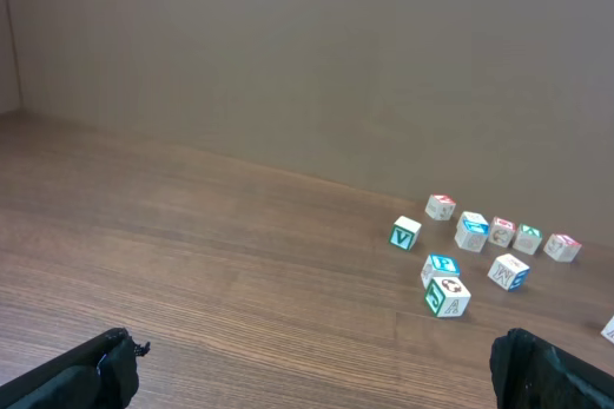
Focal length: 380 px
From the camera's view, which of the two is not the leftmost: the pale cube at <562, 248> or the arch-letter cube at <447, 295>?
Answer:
the pale cube
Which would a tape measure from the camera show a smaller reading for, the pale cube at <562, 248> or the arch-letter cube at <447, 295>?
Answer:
the arch-letter cube
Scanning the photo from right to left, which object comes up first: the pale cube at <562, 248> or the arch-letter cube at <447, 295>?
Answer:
the pale cube
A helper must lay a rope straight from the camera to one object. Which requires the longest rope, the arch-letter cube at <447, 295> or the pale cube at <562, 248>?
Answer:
the pale cube
